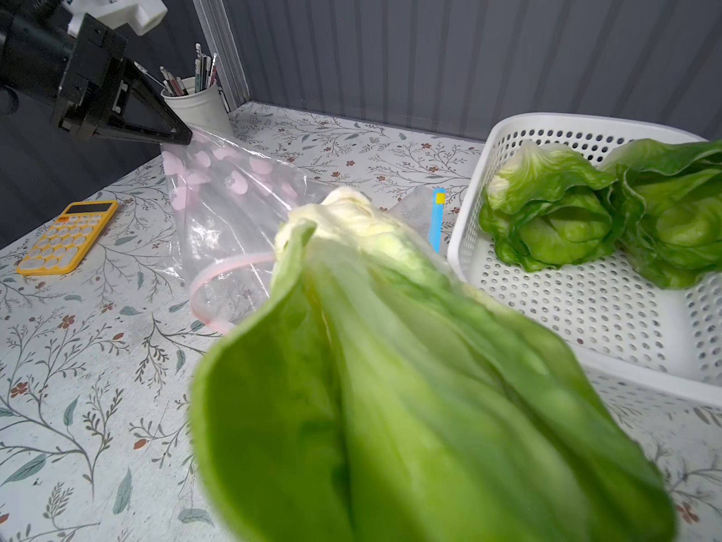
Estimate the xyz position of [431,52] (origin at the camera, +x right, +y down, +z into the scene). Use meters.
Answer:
(0.124, -0.359, 0.532)

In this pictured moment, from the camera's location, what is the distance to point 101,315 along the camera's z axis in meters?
0.37

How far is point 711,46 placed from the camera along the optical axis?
1.247 feet

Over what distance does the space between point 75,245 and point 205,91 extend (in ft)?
1.00

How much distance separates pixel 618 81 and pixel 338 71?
0.48 metres

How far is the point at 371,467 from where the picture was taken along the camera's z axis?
0.07 meters

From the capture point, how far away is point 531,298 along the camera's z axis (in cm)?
33.0

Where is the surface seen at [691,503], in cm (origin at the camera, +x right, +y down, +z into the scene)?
(23.5, 15.4, 22.3)

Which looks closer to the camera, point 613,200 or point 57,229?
point 613,200

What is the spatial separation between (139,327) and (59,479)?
141 millimetres

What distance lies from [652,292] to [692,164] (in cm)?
13.0

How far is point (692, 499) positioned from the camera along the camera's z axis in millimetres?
224

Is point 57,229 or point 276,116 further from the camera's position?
point 276,116

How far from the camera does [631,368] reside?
0.652 ft

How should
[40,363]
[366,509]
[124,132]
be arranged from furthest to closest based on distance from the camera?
1. [40,363]
2. [124,132]
3. [366,509]

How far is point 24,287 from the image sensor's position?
0.41 meters

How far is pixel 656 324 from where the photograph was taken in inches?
12.11

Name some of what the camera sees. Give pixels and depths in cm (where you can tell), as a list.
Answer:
- white basket (617, 357)
- yellow calculator (68, 236): 45.1 cm
